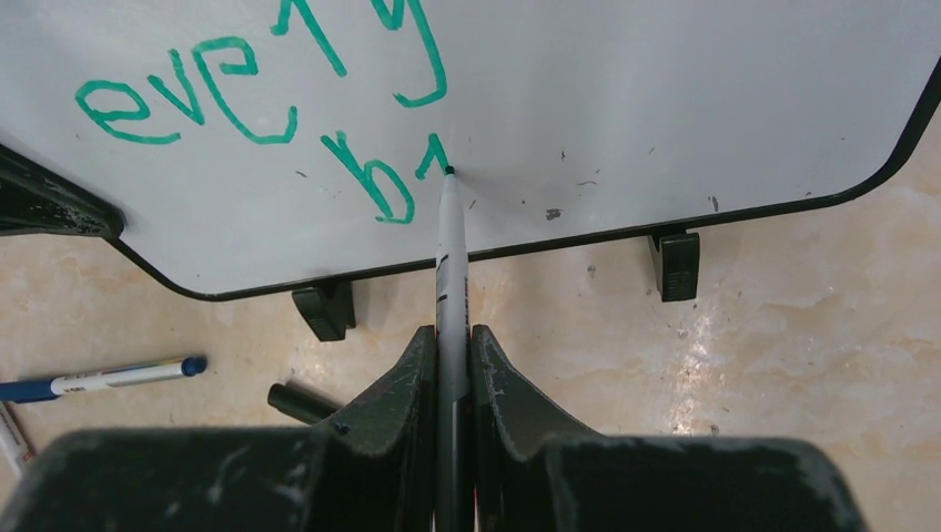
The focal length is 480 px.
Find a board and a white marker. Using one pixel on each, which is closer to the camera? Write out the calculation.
Board: at (263, 122), depth ≈ 15.6 cm
White marker: at (455, 479), depth ≈ 8.9 cm
Comparison: 8.9 < 15.6
Closer to the camera: white marker
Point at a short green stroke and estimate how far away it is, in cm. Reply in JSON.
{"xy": [226, 43], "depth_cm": 13.6}
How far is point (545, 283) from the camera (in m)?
0.217
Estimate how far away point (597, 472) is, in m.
0.033
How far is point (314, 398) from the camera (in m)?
0.242
